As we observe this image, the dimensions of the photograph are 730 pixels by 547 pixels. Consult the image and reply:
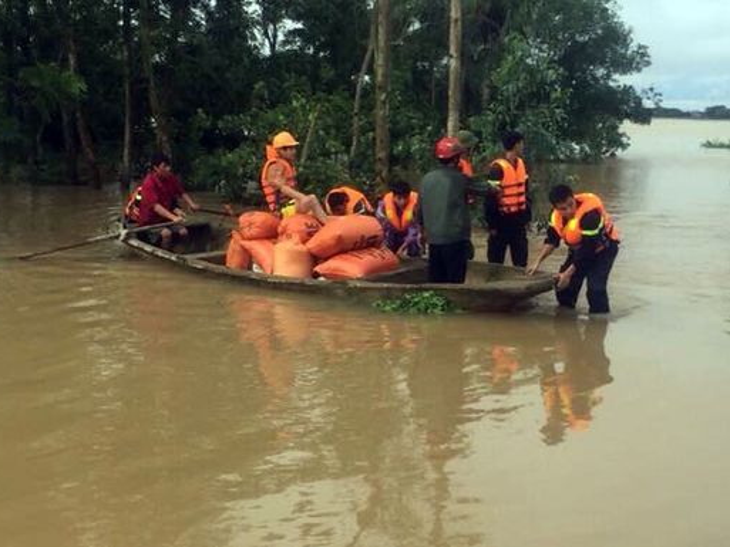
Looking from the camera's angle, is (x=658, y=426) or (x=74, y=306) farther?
(x=74, y=306)

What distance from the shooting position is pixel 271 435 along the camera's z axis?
14.9 feet

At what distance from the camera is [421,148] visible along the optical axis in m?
13.3

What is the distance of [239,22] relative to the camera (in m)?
20.4

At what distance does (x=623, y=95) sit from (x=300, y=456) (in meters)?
32.1

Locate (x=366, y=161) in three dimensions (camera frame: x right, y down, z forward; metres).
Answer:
(0.03, -2.03, 15.83)

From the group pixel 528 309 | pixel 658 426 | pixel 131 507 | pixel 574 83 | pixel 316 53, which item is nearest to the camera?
pixel 131 507

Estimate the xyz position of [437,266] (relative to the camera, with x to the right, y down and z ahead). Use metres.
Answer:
(0.62, -0.06, 7.51)

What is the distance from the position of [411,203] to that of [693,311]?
277 centimetres

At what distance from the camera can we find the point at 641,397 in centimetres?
519

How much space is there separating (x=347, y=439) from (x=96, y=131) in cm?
2035

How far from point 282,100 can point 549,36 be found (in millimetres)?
11567

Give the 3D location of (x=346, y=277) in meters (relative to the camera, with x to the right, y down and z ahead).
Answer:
(-0.16, 0.04, 7.68)

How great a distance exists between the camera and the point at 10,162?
2225cm

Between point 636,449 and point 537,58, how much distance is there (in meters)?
8.12

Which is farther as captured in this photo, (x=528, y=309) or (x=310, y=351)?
(x=528, y=309)

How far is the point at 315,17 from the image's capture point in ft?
81.0

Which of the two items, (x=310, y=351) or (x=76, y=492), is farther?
(x=310, y=351)

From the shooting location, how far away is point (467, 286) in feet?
23.0

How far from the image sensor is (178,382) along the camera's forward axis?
17.9 ft

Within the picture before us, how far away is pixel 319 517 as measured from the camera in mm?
3588

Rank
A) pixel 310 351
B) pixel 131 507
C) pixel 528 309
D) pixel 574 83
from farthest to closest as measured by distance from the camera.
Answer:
pixel 574 83
pixel 528 309
pixel 310 351
pixel 131 507

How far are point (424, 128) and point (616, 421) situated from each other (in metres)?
11.9
